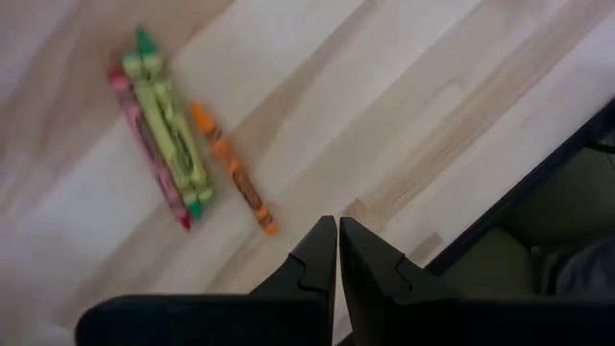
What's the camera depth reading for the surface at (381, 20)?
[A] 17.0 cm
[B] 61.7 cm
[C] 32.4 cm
[A]
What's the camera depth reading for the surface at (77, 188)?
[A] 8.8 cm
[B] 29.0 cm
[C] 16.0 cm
[C]
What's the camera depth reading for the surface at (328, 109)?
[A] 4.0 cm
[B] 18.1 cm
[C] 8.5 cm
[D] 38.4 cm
[B]
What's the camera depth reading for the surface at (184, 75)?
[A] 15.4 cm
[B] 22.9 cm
[A]
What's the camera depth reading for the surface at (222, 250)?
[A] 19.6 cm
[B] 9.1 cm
[A]
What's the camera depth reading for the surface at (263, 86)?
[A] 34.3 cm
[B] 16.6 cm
[B]
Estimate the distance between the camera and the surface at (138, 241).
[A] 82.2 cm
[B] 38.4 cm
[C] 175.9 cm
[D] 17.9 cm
[D]
